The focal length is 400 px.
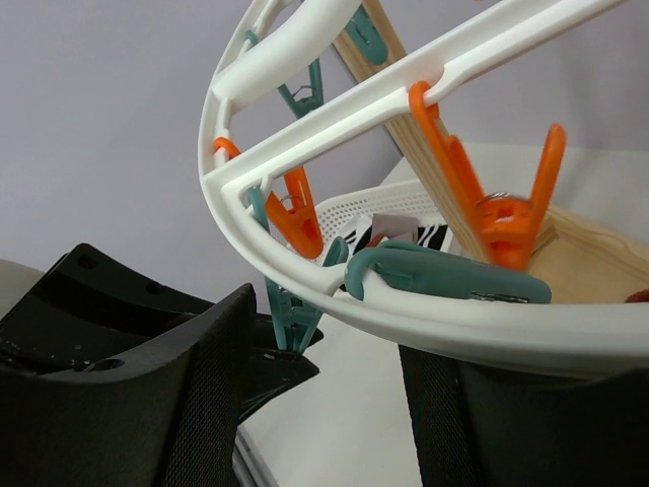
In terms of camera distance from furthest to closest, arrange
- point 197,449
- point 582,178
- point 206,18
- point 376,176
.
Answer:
point 376,176 → point 206,18 → point 582,178 → point 197,449

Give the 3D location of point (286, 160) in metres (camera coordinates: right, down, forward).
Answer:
(-0.013, -0.027, 0.125)

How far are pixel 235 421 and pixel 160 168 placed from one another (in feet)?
2.217

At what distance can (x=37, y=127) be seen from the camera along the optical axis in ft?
1.968

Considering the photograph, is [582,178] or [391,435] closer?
[391,435]

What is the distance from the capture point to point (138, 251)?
2.372 ft

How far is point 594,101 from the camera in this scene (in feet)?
1.829

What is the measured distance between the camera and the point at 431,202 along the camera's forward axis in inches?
27.80

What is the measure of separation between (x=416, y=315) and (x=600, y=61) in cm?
59.2

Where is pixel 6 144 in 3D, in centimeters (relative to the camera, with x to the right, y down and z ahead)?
(-48.2, -15.2, 58.7)

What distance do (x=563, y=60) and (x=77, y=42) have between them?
0.710m

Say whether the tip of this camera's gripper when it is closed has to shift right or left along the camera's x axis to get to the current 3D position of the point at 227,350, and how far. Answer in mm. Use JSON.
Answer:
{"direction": "left", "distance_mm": 26}

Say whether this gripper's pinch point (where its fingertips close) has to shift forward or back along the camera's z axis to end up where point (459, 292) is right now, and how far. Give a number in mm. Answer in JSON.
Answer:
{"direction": "back", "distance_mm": 49}

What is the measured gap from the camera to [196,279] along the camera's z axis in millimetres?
794

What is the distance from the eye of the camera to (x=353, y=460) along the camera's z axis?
53.3cm

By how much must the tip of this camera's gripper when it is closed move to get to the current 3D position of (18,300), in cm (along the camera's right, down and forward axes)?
(-13.2, 0.7, 1.8)

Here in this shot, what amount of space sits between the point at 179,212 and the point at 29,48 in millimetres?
323

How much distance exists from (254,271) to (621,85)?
27.39 inches

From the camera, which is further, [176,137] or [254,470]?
[176,137]

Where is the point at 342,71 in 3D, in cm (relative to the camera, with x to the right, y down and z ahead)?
(2.8, -37.1, 84.0)

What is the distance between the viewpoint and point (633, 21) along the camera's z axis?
1.471 ft

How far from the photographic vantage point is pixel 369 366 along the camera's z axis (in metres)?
0.614

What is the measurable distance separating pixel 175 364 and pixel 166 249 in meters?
0.728

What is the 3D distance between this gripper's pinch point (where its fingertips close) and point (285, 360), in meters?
0.042

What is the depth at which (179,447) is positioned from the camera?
2.94 inches

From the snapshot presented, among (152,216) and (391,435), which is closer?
(391,435)

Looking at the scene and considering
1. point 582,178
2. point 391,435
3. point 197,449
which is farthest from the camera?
point 582,178
